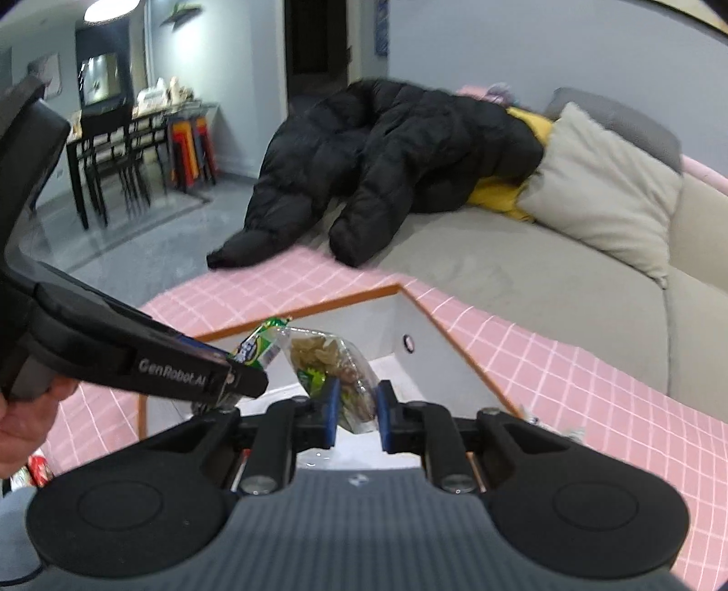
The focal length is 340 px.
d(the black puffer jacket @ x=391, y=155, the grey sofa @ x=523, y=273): 35.0 cm.
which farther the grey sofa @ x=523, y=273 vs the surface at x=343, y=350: The grey sofa @ x=523, y=273.
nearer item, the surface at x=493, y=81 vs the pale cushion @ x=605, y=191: The pale cushion @ x=605, y=191.
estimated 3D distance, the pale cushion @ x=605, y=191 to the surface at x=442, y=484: 90.8 cm.
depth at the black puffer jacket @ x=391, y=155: 63.3 cm.
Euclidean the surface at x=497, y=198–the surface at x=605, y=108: 56.4 cm.
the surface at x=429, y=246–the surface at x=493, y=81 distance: 91.8 cm.
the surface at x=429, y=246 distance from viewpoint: 69.8 cm.
